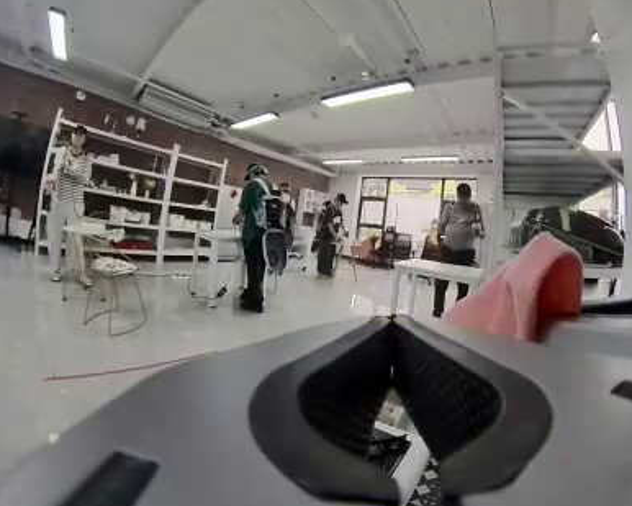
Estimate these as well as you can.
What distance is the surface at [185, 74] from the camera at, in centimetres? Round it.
296
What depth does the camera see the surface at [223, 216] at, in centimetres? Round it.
484
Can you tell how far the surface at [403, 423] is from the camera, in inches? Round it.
20
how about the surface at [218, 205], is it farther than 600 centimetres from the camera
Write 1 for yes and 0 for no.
0
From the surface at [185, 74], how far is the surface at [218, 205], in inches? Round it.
92
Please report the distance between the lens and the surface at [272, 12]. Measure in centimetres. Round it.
164
